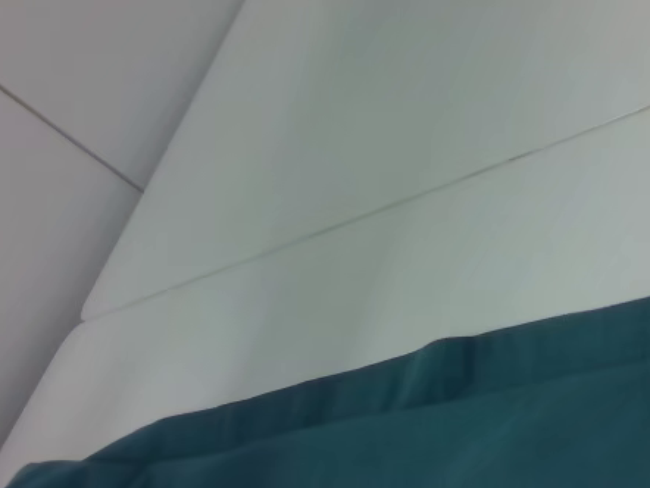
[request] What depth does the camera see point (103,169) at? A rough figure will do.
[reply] Somewhere near 104 cm.
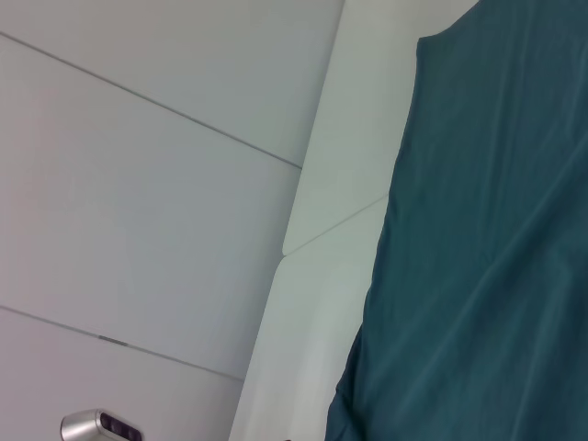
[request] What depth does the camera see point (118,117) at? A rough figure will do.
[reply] Somewhere near 94 cm.
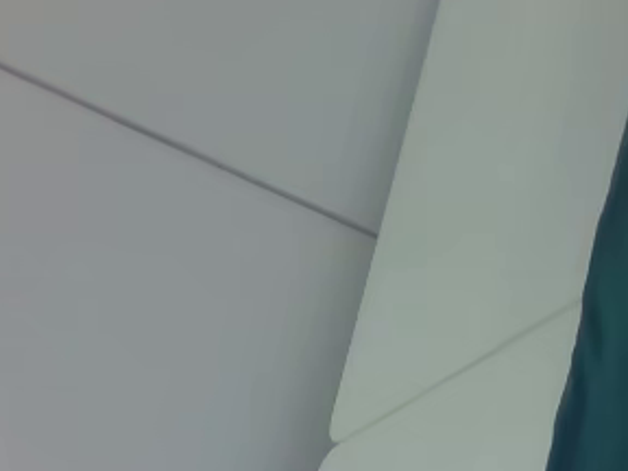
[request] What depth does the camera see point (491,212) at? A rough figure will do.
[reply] Somewhere near 79 cm.
